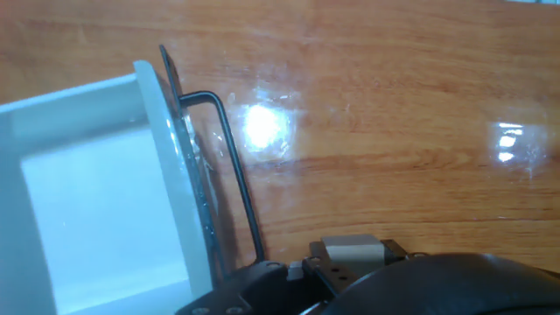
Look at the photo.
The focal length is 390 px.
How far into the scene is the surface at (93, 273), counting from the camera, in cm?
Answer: 31.7 cm.
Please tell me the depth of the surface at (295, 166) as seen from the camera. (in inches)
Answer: 17.2 in.
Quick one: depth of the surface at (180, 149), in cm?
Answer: 24.6 cm.
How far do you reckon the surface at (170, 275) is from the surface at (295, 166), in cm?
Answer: 17.7 cm.
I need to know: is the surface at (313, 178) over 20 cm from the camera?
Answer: Yes.
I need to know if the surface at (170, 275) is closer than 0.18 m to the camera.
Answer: No.
